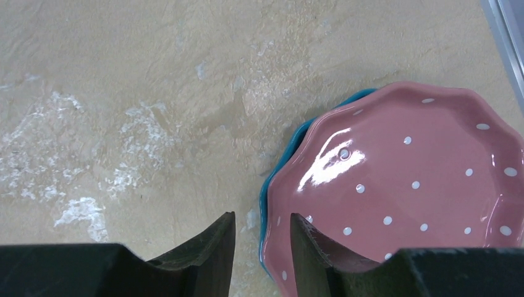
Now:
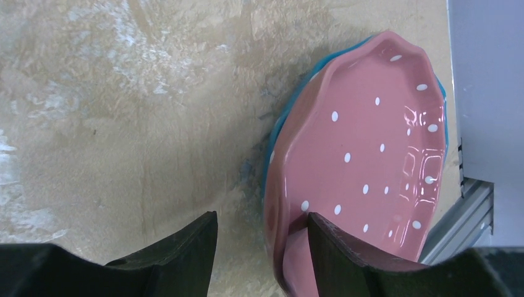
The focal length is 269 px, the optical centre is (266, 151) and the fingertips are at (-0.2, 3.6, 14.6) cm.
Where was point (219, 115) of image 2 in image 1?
[225, 177]
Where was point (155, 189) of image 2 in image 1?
[182, 231]
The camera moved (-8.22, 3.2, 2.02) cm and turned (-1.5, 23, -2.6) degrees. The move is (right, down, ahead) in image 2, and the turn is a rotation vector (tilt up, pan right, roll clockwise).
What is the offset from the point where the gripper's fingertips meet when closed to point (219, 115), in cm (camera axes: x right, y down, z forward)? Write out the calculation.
Match in image 1: (225, 177)
Lens distortion: small
Corrected for the turn = (225, 177) rotated by (1.5, -23, 2.6) degrees = (99, 169)
Parallax in x = 99 − 219 = -120 px
Pixels from centre = 99 − 266 = -167 px
Depth = (focal length × move right − pixels from centre × move ahead) ÷ parallax = (269 × (-8.22) − (-167) × 2.02) ÷ (-120) = (-2211.18 − (-337.34)) ÷ (-120) = -1873.84 ÷ (-120) = 15.6 cm
Right of the camera = (x − centre x) × depth ÷ focal length = (219 − 266) × 15.6 ÷ 269 = -2.7 cm
Down from the camera = (y − centre y) × depth ÷ focal length = (115 − 151) × 15.6 ÷ 269 = -2.1 cm
Offset = (right, down, depth) − fingertips = (-2.7, -2.1, 15.6) − (-0.2, 3.6, 14.6) = (-2.5, -5.7, 1.0) cm
Between the fingers? no
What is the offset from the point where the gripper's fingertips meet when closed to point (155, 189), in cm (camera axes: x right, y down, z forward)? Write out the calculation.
Match in image 1: (182, 231)
Lens distortion: small
Corrected for the turn = (182, 231) rotated by (1.5, -23, 2.6) degrees = (34, 235)
Parallax in x = 34 − 155 = -121 px
Pixels from centre = 34 − 266 = -232 px
Depth = (focal length × move right − pixels from centre × move ahead) ÷ parallax = (269 × (-8.22) − (-232) × 2.02) ÷ (-121) = (-2211.18 − (-468.64)) ÷ (-121) = -1742.54 ÷ (-121) = 14.4 cm
Right of the camera = (x − centre x) × depth ÷ focal length = (155 − 266) × 14.4 ÷ 269 = -5.9 cm
Down from the camera = (y − centre y) × depth ÷ focal length = (189 − 151) × 14.4 ÷ 269 = 2.0 cm
Offset = (right, down, depth) − fingertips = (-5.9, 2.0, 14.4) − (-0.2, 3.6, 14.6) = (-5.7, -1.6, -0.2) cm
Between the fingers? no
